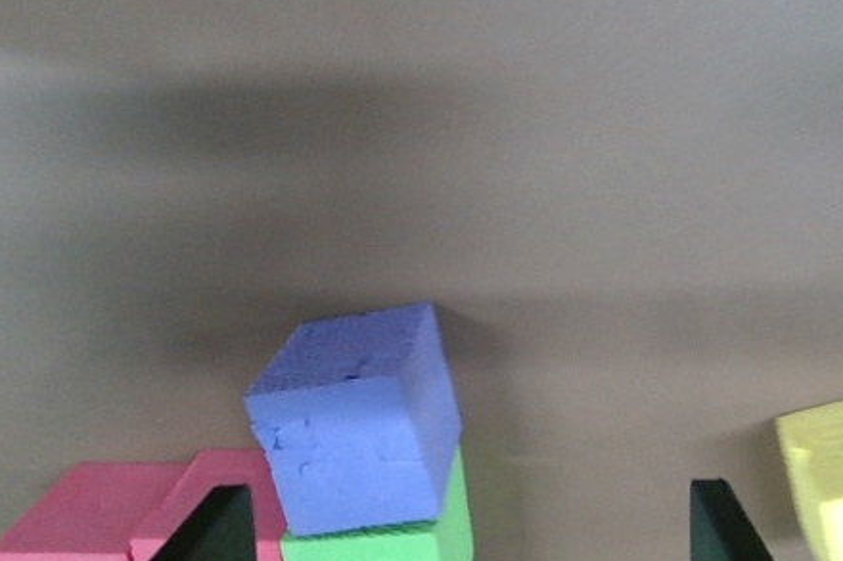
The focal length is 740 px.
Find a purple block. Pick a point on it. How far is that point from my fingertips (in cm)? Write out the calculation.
Where the fingertips would meet: pixel (474, 491), depth ≈ 16.4 cm
Purple block: pixel (355, 414), depth ≈ 26.0 cm
Ahead = object depth − fingertip depth = 26.0 − 16.4 = 9.6 cm
Right of the fingertips ≈ -4.8 cm
Down from the fingertips ≈ 0.8 cm
Straight-line distance = √(ahead² + right² + down²) = √(9.6² + (-4.8)² + 0.8²) = 10.8 cm
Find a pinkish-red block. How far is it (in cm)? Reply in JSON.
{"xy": [69, 542], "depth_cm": 29.4}
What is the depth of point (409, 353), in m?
0.270
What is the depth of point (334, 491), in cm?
26.9
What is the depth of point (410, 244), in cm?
30.4
